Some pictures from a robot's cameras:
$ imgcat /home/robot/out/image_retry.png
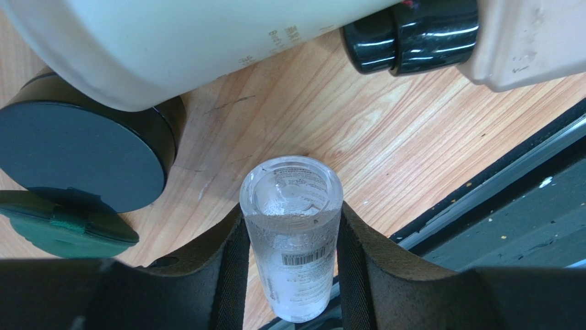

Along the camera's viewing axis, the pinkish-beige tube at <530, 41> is 6.9 centimeters out.
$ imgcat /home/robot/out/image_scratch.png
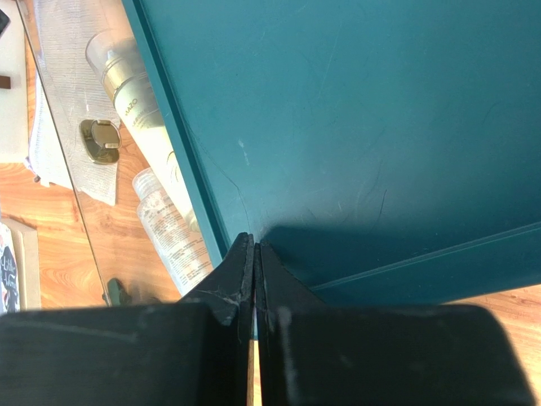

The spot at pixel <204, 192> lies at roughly 16.1 centimeters from the camera.
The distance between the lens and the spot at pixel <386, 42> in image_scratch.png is 10.8 centimeters.
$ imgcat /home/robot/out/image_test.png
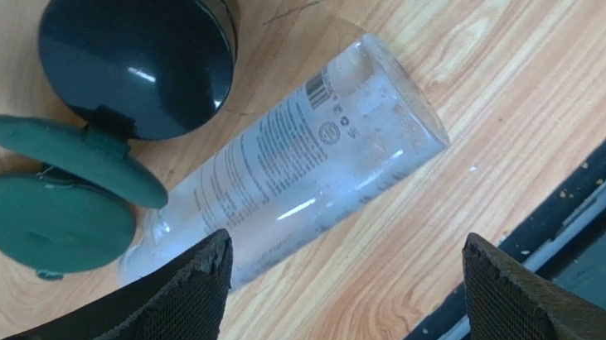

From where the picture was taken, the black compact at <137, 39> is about 12.9 centimeters away.
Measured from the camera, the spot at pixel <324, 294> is 24.0 centimeters away.
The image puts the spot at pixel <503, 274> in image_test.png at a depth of 10.9 centimeters.
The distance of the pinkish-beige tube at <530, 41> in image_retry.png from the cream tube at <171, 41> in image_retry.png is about 7.9 centimeters.
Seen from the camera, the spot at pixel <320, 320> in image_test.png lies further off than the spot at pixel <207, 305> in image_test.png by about 12.6 centimeters.
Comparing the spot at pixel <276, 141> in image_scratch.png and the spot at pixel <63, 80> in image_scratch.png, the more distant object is the spot at pixel <63, 80> in image_scratch.png.
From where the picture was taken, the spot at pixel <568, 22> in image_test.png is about 16.5 centimeters away.
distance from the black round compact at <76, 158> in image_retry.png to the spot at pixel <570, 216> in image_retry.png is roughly 25.4 centimeters
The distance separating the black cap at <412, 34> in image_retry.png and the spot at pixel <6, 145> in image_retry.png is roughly 10.7 centimeters.
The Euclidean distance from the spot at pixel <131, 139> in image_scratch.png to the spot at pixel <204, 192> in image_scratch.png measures 33.7 centimeters.
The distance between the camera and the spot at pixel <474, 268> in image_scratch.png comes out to 10.1 centimeters.
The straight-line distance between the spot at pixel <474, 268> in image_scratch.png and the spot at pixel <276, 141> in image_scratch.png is 7.6 centimeters.
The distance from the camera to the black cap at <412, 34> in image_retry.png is 7.0 centimeters.
